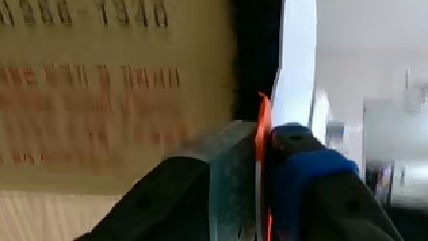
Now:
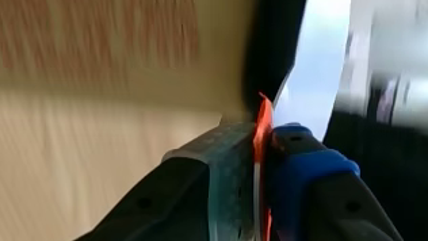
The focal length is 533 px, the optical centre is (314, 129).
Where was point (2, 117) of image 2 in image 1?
[6, 214]
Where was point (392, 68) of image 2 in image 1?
[386, 156]
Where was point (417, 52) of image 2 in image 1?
[409, 137]
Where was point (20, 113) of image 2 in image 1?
[23, 209]
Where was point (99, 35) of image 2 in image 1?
[98, 134]
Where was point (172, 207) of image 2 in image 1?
on the gripper
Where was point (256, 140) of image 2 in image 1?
on the gripper
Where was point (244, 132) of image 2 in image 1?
on the gripper
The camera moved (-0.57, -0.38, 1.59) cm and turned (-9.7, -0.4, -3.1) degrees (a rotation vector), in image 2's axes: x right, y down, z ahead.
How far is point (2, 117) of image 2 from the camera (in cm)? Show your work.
In image 1: (6, 214)
Lens distortion: too large to triangulate
Estimated depth ≈ 18.3 cm
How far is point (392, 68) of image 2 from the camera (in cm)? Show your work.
In image 1: (386, 156)
Lens distortion: small
Corrected for the turn = (386, 156) rotated by (9.7, 0.4, 3.1) degrees = (391, 69)
Disparity in x = 391 − 392 = -1 px, too small to triangulate
Estimated depth ≈ 242.1 cm
